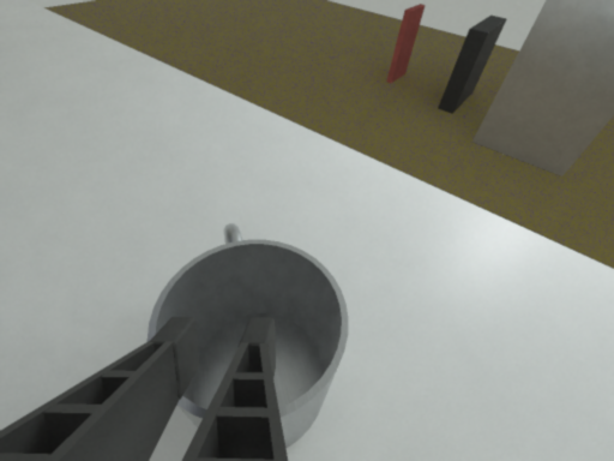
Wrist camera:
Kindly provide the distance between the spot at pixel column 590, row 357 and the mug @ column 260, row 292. 9.2 in
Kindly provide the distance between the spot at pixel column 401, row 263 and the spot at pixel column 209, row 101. 13.3 in
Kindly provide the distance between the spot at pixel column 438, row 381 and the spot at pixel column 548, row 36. 81.4 in
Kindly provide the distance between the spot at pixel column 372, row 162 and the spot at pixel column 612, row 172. 96.0 in
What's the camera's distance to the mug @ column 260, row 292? 7.8 in
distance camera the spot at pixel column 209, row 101 16.8 in
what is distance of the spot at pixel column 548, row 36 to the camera 61.6 in
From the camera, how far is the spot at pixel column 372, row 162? 14.1 in
